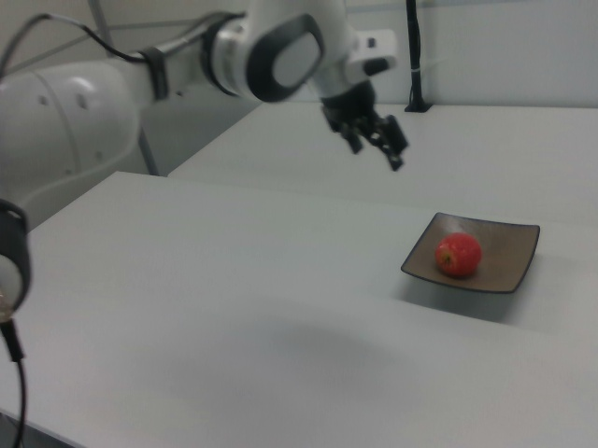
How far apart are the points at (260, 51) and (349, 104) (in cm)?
18.0
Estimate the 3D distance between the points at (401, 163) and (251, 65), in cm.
30.8
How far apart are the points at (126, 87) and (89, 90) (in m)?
0.05
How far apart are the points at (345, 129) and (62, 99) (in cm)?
44.6
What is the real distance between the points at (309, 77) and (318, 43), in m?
0.07
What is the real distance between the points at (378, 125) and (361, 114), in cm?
3.0
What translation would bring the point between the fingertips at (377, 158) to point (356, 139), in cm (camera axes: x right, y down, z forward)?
-3.2, -3.2, 1.7
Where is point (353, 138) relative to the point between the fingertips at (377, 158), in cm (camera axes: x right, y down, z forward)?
-3.7, -3.3, 1.2
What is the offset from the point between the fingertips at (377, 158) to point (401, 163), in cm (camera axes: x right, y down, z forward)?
2.9, 1.4, -4.6
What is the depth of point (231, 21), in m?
0.69
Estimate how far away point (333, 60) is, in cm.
72.1
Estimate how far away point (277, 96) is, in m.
0.68
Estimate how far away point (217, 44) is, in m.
0.68
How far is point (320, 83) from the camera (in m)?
0.74
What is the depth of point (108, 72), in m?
0.56
